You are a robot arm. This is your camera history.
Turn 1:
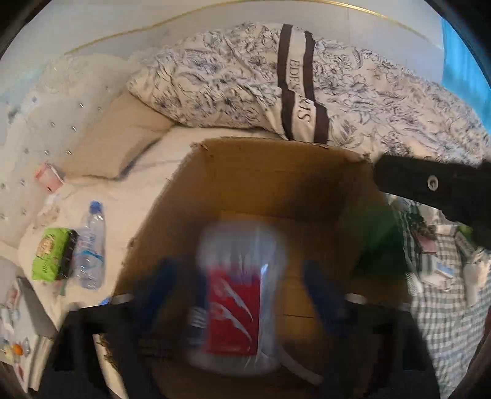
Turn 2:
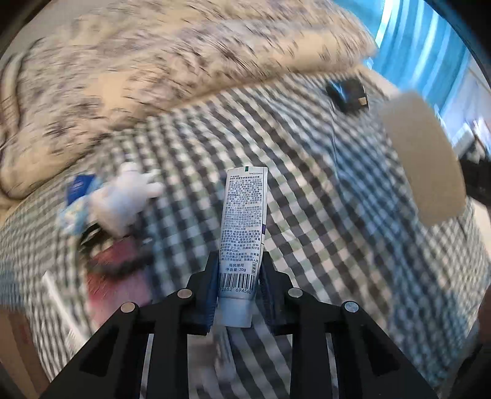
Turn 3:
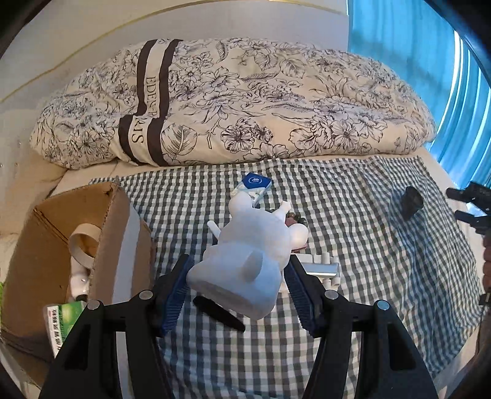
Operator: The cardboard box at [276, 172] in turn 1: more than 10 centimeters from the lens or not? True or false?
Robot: True.
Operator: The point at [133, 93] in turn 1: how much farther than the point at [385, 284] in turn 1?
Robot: 41.3 centimeters.
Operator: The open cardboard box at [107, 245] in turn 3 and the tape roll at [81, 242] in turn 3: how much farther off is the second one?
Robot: 11.6 centimeters.
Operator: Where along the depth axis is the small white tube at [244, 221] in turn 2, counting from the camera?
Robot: 11.4 centimeters.
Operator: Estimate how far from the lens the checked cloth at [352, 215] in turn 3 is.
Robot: 31.4 centimeters.
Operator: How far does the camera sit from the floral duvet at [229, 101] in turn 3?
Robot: 47.7 centimeters.
